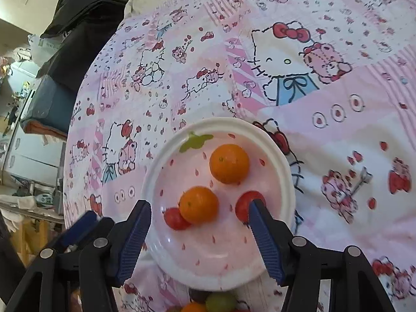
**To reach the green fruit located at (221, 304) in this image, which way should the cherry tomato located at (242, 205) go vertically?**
down

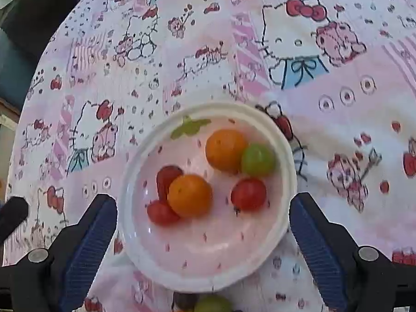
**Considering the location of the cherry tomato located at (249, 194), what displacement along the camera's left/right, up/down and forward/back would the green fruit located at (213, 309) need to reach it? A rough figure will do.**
right 3 cm; up 10 cm; forward 4 cm

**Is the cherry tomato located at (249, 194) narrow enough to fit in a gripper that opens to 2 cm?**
no

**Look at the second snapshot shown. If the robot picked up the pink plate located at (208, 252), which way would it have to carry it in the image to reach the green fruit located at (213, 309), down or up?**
down

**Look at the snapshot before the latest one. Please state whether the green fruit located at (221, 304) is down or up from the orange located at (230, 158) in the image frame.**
down

